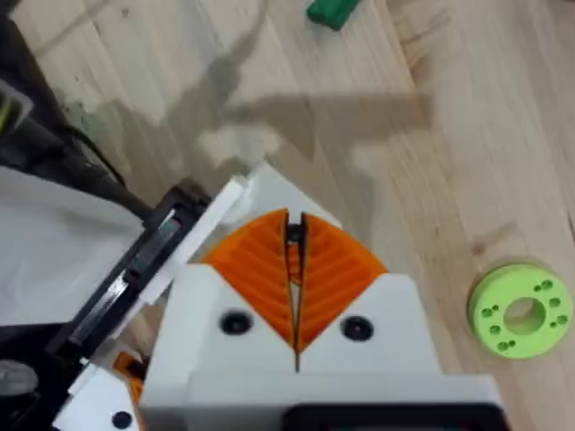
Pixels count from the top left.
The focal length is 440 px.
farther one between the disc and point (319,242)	the disc
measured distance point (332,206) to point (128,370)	0.222 metres
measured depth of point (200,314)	0.094 metres
